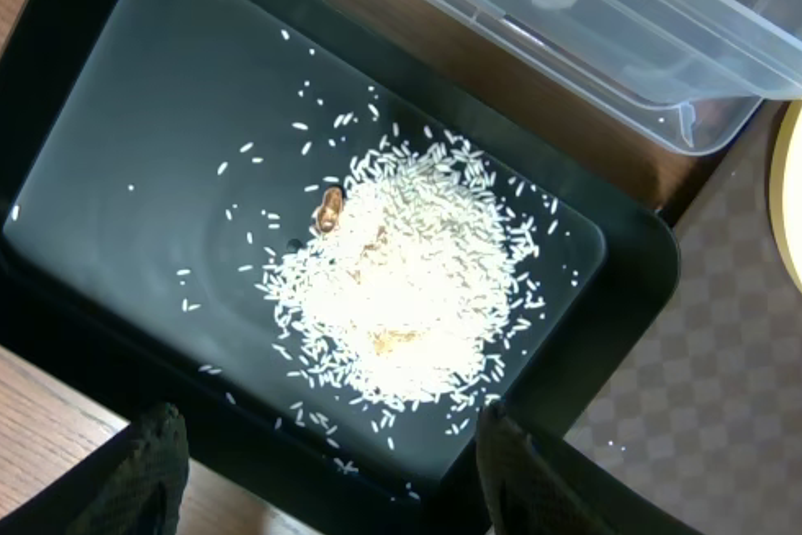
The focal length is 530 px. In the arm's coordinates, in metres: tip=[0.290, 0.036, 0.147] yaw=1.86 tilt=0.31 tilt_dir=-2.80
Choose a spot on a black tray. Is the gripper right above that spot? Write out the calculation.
Black tray: at (69, 292)
Spot straight below the gripper: (330, 269)
Gap right in the image ≈ -0.127 m
Gap up in the image ≈ -0.014 m
Image right, in the arm's axes = (cos(yaw), sin(yaw)) = (cos(1.86), sin(1.86)) = (-0.285, 0.958)
Image up, in the arm's axes = (-sin(yaw), cos(yaw)) = (-0.958, -0.285)
Move = gap right × image right + gap up × image up = -0.127 × (-0.285, 0.958) + (-0.014) × (-0.958, -0.285) = (0.050, -0.118) m
Goal = tip + move = (0.290, 0.036) + (0.050, -0.118) = (0.340, -0.082) m
Distance to move = √(0.050² + (-0.118)²) = 0.128 m
Lined up (within 0.02 m)? 0.128 ≥ 0.02, so no
